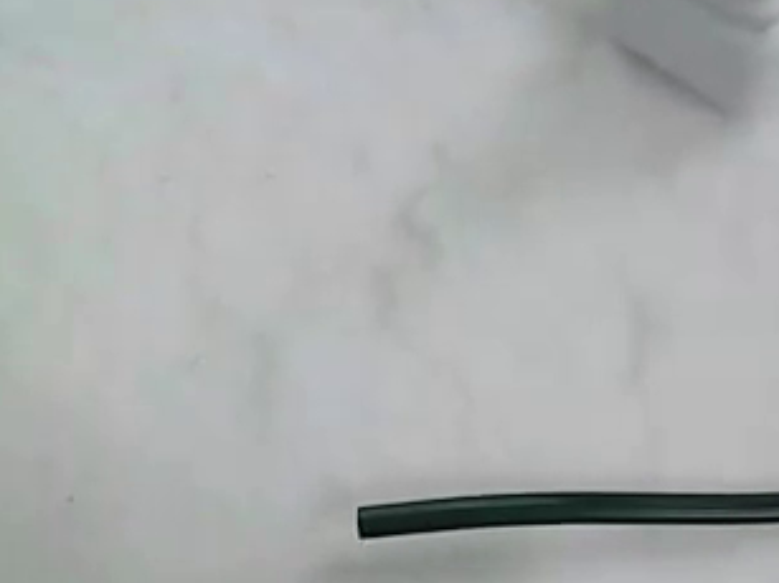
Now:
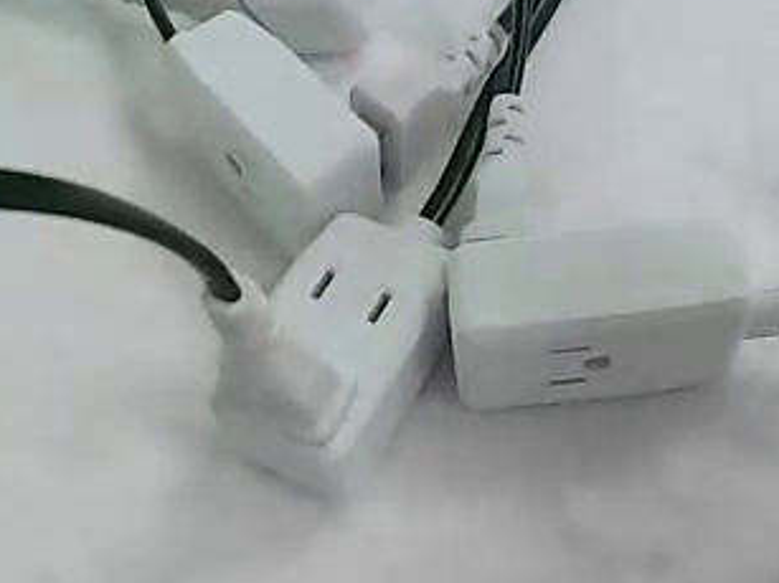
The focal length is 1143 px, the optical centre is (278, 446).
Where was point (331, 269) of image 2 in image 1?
out of view
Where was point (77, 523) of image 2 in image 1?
[400, 101]
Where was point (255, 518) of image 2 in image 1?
[625, 122]
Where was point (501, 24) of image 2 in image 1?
out of view
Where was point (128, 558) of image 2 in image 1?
[458, 152]
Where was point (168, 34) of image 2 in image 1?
out of view
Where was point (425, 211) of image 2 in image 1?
out of view
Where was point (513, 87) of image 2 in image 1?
out of view
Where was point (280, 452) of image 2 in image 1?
[688, 36]
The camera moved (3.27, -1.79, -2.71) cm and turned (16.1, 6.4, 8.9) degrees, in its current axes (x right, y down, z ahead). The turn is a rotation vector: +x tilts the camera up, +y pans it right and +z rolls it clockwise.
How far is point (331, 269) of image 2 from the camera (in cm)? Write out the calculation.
Match in image 1: out of view, so can't triangulate
Depth by eye ~ 21.1 cm
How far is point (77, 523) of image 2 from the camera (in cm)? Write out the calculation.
Match in image 1: (400, 101)
Lens distortion: small
Corrected for the turn = (400, 101) rotated by (-16.1, -6.4, -8.9) degrees = (241, 428)
Shift in x = 241 - 77 = 164 px
Pixels from centre = 241 - 278 = -37 px
Depth = (focal length * move right - pixels from centre * move ahead) / shift = (1143 * 3.27 - (-37) * (-2.71)) / 164 = (3737.61 - 100.27) / 164 = 3637.34 / 164 = 22.2 cm
